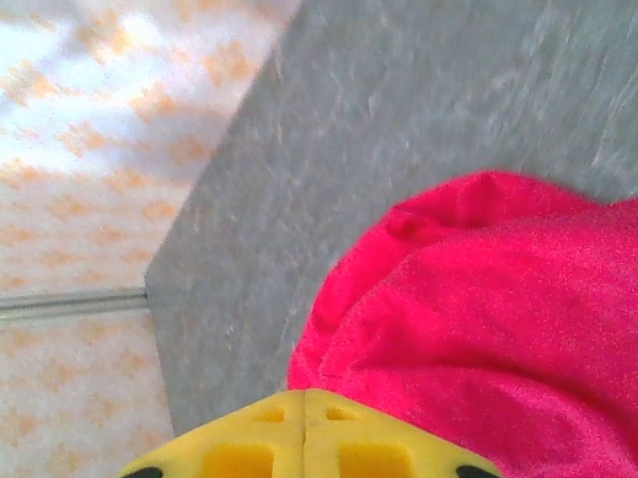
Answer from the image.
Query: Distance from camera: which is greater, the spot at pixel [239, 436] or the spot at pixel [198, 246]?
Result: spot at pixel [198, 246]
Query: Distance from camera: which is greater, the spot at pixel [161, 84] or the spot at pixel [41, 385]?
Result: spot at pixel [41, 385]
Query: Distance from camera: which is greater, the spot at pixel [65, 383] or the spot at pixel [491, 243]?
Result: spot at pixel [65, 383]
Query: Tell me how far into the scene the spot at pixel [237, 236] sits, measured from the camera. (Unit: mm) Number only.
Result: 575
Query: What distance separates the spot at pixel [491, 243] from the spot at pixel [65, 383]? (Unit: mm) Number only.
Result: 801
